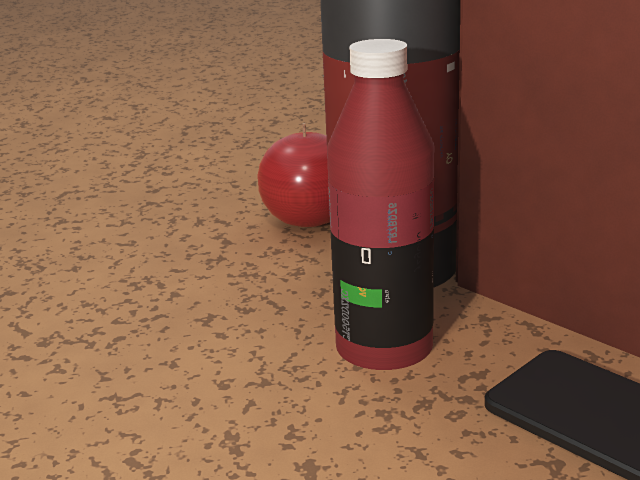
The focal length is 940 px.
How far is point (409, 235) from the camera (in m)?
0.508
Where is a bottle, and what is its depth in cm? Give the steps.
Position in the image: (381, 215)
Endpoints: (380, 39), (380, 369)
Apparent size = 369 − 39 = 330 px
Real size ≈ 18.6 cm
Depth = focal length × real size / apparent size = 940 × 18.6 / 330 = 53.0 cm
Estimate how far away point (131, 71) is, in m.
1.171
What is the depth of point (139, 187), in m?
0.816
